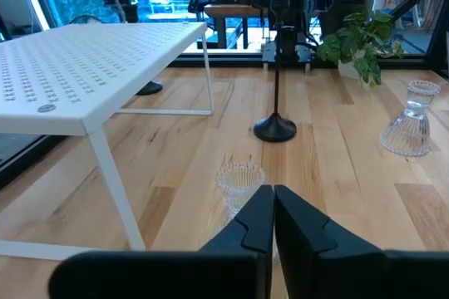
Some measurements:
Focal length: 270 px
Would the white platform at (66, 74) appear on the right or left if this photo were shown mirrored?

right

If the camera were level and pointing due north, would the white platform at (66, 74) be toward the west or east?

west

